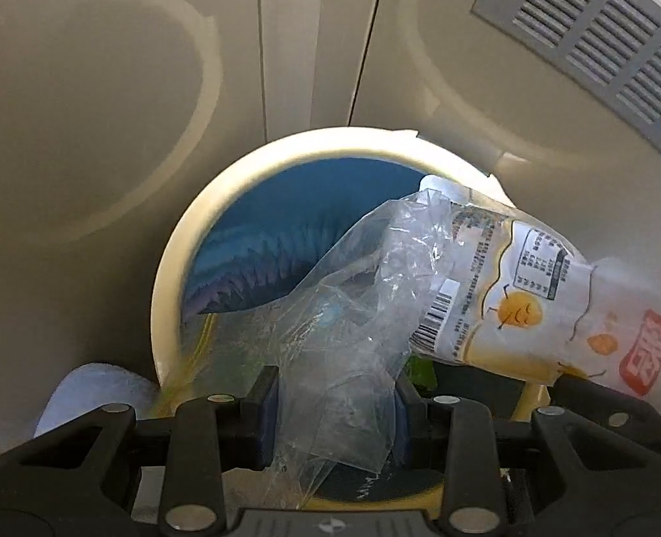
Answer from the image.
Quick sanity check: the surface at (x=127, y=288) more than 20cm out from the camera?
yep
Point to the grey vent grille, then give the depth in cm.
(x=647, y=60), 20.6cm
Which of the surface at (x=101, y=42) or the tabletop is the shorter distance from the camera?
tabletop not found
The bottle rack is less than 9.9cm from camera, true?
not in view
